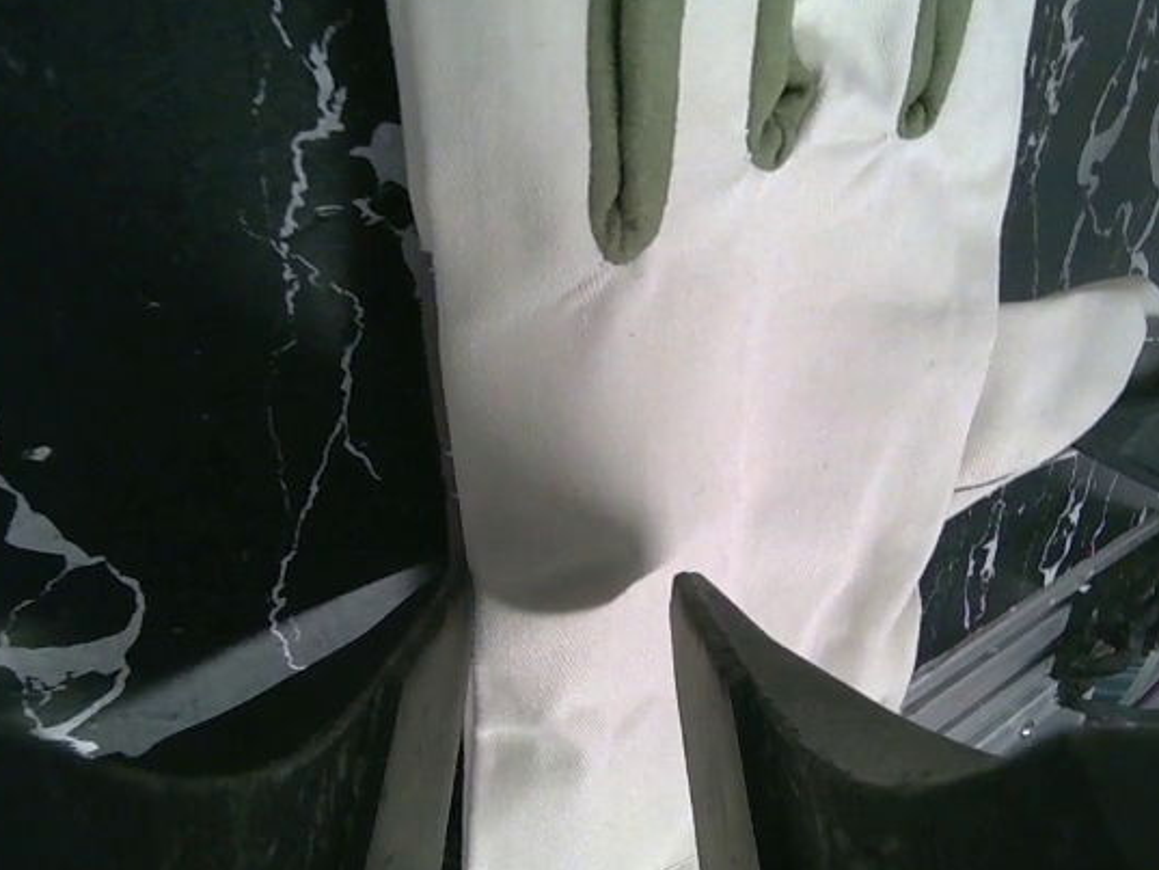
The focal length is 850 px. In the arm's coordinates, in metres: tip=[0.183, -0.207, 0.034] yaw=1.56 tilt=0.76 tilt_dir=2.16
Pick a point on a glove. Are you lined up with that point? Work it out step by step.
Glove: at (708, 182)
Going straight down, the gripper lands at: (566, 585)
Error right in the picture: about 0.027 m
Error up in the picture: about 0.066 m
Picture right, in the arm's axes = (cos(yaw), sin(yaw)) = (cos(1.56), sin(1.56)) = (0.011, 1.000)
Picture up, in the arm's axes = (-sin(yaw), cos(yaw)) = (-1.000, 0.011)
Move = error right * picture right + error up * picture up = 0.027 * (0.011, 1.000) + 0.066 * (-1.000, 0.011) = (-0.066, 0.028) m
Target = tip + move = (0.183, -0.207) + (-0.066, 0.028) = (0.117, -0.179) m
Length of the move = sqrt((-0.066)^2 + 0.028^2) = 0.072 m
Lined up (within 0.02 m)? 0.072 >= 0.02, so no
